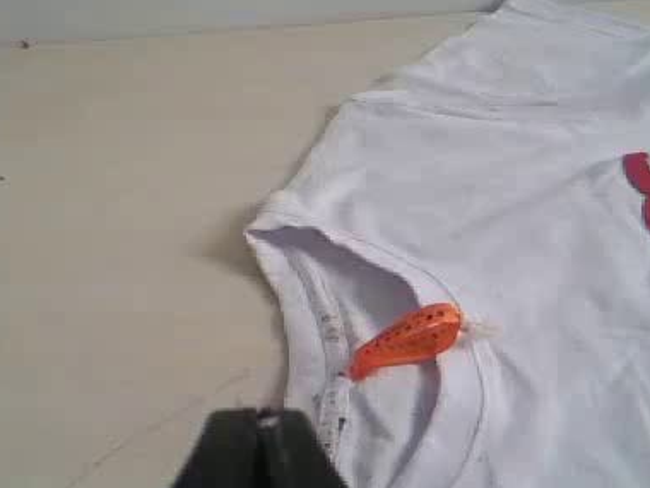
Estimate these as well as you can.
Along its longest axis, how long is the orange toy carrot, in m?
Answer:
0.052 meters
What's the orange toy carrot's width, in m?
Answer:
0.019 meters
What's the 3D distance the collar at pixel (317, 319) to the orange toy carrot at pixel (407, 338), in m?
Answer:
0.053 meters
